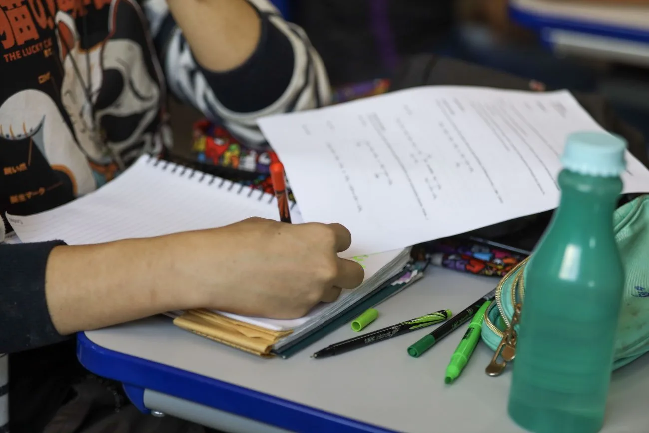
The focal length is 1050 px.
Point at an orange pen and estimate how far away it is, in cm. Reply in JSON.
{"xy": [280, 191], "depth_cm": 80.3}
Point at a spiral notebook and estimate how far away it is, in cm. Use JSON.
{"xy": [188, 211], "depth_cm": 90.5}
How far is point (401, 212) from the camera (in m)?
0.865
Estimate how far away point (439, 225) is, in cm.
85.1
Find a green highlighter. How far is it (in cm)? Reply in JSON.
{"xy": [466, 345], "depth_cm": 75.5}
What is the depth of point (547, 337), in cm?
65.5
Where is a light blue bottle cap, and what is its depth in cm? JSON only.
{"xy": [594, 154], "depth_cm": 61.5}
